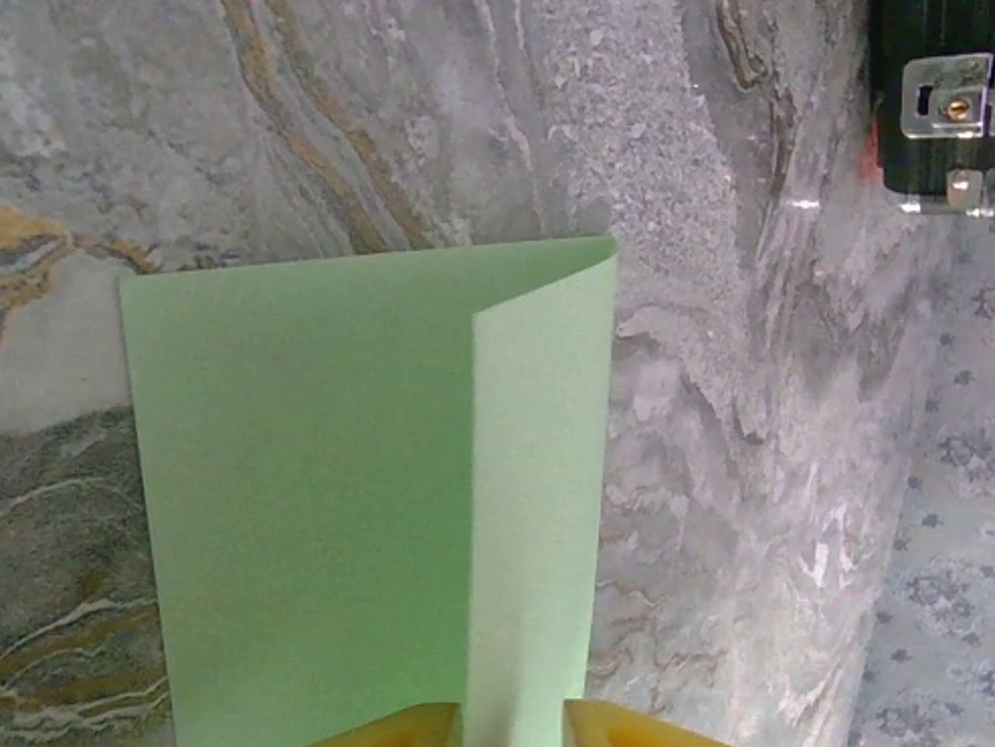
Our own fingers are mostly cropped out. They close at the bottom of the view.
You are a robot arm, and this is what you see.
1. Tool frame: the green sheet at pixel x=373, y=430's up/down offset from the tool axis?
31 mm up
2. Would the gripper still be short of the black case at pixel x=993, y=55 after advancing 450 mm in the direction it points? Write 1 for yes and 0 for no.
0
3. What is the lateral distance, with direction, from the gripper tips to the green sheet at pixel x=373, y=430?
17 mm left
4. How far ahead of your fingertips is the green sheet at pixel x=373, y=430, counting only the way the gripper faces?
20 mm
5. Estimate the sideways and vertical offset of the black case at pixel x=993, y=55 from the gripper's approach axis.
143 mm right; 76 mm up
